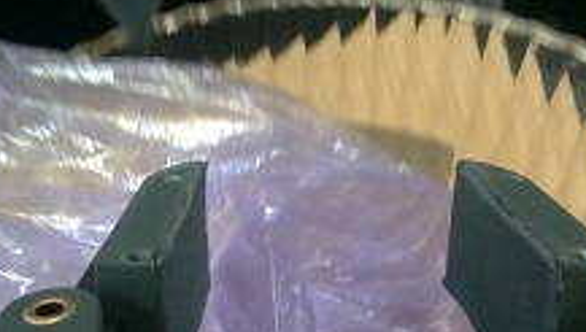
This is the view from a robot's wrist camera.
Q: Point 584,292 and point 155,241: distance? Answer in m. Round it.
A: About 0.05 m.
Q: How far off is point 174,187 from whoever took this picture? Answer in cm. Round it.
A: About 9 cm.
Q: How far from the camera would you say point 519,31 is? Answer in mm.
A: About 183 mm.
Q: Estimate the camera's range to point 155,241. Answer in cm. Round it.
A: About 7 cm.
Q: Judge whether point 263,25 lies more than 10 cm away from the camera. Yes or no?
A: Yes.
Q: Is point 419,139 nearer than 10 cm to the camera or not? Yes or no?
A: No.
